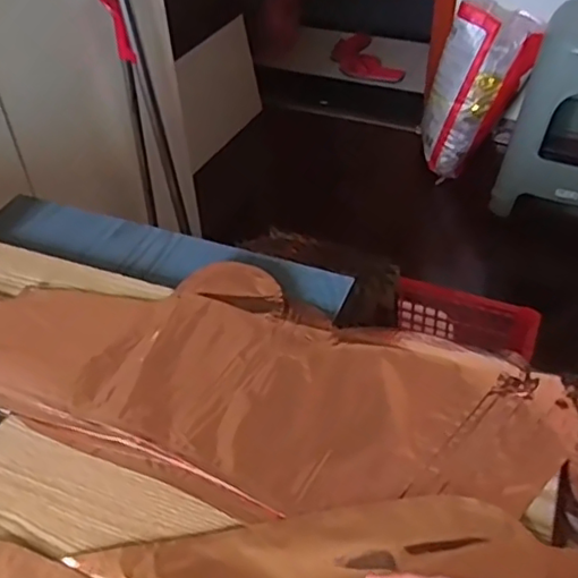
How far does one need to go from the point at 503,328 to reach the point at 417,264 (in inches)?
57.95

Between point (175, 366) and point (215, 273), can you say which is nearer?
point (175, 366)

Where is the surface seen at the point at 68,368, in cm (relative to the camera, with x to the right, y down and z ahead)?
(-17.6, 6.4, 53.0)

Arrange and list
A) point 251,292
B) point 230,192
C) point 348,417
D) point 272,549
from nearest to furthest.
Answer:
point 272,549 < point 348,417 < point 251,292 < point 230,192

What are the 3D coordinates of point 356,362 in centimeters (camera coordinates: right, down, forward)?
(5.4, 5.8, 52.9)

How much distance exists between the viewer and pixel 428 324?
0.996 meters

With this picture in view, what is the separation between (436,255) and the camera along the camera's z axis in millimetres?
2348

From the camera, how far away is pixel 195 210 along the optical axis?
61.84 inches

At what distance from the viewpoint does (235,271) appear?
1.986 ft

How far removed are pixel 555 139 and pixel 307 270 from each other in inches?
70.36

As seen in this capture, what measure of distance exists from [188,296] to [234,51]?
6.068 ft

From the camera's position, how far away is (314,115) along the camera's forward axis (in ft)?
7.885

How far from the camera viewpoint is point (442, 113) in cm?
203.0

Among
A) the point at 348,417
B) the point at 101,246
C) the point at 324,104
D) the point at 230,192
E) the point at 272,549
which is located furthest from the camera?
the point at 324,104

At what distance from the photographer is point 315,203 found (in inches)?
99.56

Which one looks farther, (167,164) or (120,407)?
(167,164)

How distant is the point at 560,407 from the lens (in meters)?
0.500

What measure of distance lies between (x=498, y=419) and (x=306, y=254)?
0.530 meters

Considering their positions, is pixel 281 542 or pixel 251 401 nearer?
pixel 281 542

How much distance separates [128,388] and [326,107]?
2087mm

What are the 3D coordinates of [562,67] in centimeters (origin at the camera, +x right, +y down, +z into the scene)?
(72.3, -58.5, 171.5)

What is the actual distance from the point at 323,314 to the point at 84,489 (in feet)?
0.790

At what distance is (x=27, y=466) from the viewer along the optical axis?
1.556ft
